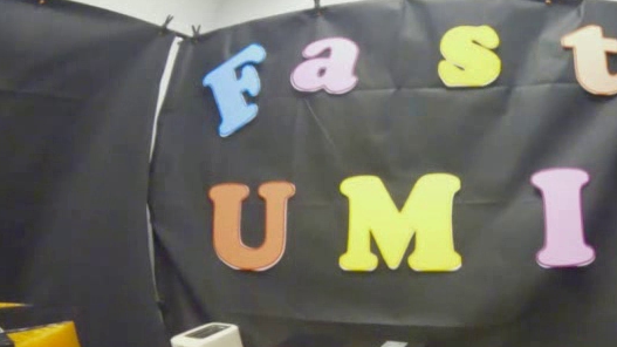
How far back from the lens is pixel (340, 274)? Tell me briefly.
It's 108.0 cm away.

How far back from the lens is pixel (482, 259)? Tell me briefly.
It's 90.9 cm away.

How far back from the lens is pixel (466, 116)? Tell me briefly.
It's 105.9 cm away.

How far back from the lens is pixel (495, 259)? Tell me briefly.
It's 89.0 cm away.

